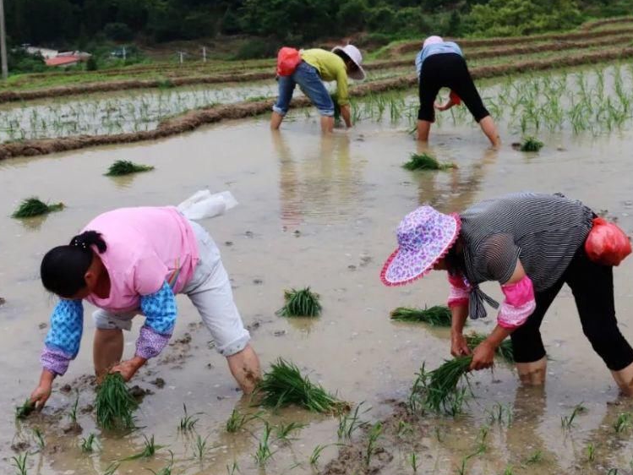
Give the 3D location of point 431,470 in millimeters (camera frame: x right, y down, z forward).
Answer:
(395, 800, 3286)

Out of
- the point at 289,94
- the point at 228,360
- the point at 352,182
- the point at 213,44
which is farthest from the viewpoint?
the point at 213,44

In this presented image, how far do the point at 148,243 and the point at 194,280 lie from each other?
0.39 m

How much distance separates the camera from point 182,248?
3.70 meters

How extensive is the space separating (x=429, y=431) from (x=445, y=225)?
811 millimetres

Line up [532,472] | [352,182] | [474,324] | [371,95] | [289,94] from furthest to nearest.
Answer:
1. [371,95]
2. [289,94]
3. [352,182]
4. [474,324]
5. [532,472]

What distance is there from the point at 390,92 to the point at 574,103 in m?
2.72

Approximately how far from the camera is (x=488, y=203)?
139 inches

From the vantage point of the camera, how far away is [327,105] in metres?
9.68

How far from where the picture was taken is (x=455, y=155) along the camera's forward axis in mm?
8428

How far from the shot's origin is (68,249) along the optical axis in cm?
325

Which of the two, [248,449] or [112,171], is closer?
[248,449]

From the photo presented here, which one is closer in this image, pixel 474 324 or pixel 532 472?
pixel 532 472

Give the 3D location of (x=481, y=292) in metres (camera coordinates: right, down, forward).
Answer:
(0.62, 0.21, 3.63)

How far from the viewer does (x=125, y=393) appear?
3.61 metres

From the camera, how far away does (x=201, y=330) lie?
4630 mm

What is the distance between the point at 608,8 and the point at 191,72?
69.5 feet

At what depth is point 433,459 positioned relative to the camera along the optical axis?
3.36 metres

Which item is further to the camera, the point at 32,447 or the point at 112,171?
the point at 112,171

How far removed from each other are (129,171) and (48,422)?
445 cm

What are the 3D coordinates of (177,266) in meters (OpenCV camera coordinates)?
(-0.53, 0.11, 3.64)

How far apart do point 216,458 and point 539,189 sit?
427cm

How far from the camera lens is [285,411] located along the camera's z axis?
376cm
